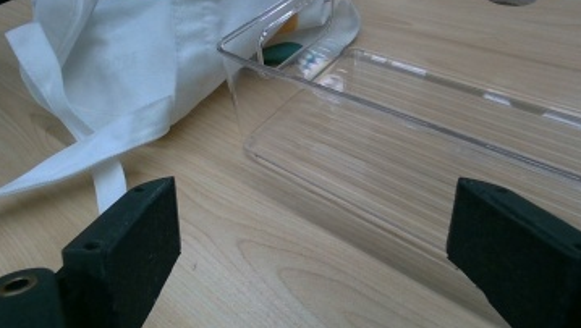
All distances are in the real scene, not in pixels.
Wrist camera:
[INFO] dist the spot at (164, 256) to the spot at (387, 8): 36.5cm
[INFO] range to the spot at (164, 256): 8.7cm
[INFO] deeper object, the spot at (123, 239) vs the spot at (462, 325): the spot at (462, 325)
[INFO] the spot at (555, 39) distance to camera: 31.1cm
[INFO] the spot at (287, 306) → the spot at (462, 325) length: 7.9cm
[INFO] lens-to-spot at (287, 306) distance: 16.7cm
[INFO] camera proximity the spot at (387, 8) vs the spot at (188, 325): the spot at (188, 325)
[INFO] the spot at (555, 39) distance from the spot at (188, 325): 36.5cm
